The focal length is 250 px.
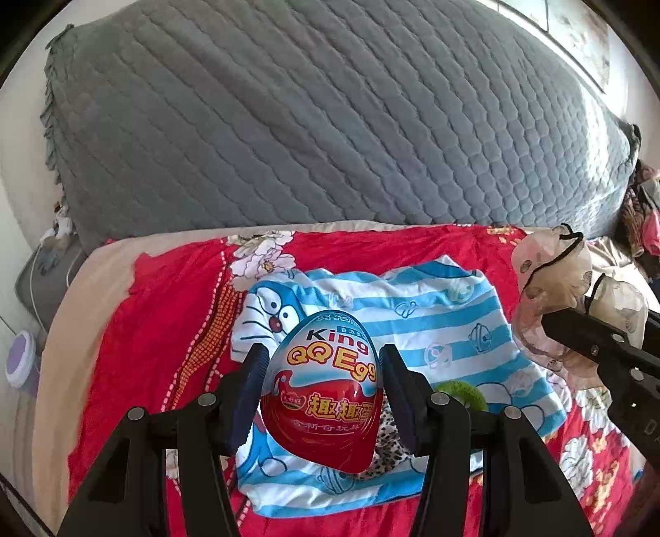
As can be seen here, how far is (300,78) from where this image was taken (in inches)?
12.27

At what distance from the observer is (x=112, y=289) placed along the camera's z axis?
323 mm

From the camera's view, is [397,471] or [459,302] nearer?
[397,471]

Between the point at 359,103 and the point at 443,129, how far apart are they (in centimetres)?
16.9

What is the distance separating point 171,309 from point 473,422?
0.343m

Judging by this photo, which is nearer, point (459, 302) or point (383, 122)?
point (459, 302)

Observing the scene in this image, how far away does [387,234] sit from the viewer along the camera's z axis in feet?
1.372

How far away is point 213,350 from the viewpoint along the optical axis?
0.269m

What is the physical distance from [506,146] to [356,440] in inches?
24.50

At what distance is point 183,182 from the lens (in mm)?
389

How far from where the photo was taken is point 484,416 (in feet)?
0.211

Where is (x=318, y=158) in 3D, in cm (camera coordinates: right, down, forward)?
(-1.2, -21.4, 40.4)

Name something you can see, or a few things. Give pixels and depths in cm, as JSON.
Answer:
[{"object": "bed", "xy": [173, 314], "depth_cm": 29.0}]

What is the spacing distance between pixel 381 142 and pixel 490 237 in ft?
0.888

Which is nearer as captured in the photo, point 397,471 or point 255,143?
point 397,471

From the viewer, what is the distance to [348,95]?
0.339 m

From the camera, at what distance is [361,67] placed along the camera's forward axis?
308 millimetres

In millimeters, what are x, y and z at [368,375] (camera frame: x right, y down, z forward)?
(16, 34, 90)
